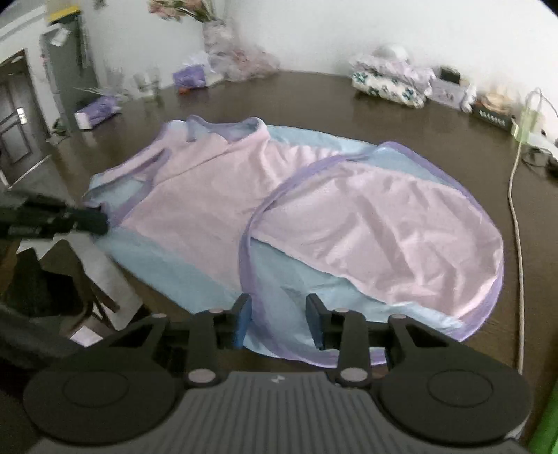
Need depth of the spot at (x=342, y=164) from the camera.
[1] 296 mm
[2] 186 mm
1
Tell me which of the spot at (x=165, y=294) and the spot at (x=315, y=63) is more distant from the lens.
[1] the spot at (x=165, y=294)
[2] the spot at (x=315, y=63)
2
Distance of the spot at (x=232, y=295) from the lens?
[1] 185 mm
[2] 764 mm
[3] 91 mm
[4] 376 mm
1
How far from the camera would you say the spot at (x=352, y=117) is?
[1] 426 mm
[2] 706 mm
1
